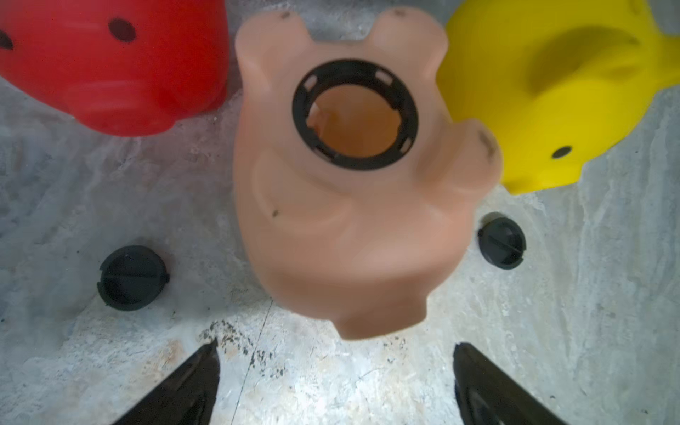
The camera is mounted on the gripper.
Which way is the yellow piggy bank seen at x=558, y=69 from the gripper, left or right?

Right

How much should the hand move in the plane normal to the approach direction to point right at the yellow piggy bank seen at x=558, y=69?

9.6 cm right, 9.5 cm up

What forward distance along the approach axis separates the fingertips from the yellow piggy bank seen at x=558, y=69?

5.5 cm

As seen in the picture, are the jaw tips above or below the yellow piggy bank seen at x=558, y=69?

Below

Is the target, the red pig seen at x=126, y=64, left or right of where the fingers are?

Left

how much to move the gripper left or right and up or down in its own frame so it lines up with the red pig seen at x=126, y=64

8.0 cm left, 9.6 cm up

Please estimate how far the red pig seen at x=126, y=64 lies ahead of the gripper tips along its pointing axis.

4.4 cm

